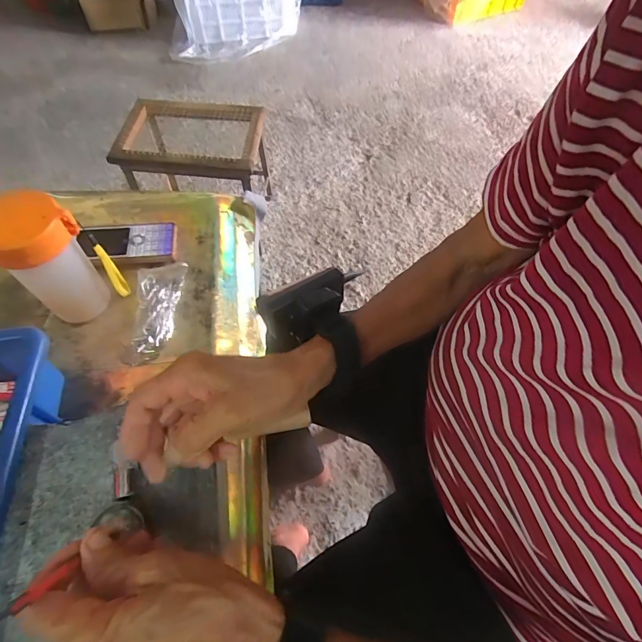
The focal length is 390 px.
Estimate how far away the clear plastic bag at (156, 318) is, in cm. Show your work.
Endpoints: (162, 266), (154, 360)
Physical size ≈ 10.4 cm
Size in pixels = √((162 − 154)² + (360 − 266)²) = 94 px
Distance from the camera = focal length × physical size ÷ size in pixels = 390 × 10.4 ÷ 94 = 43.1 cm
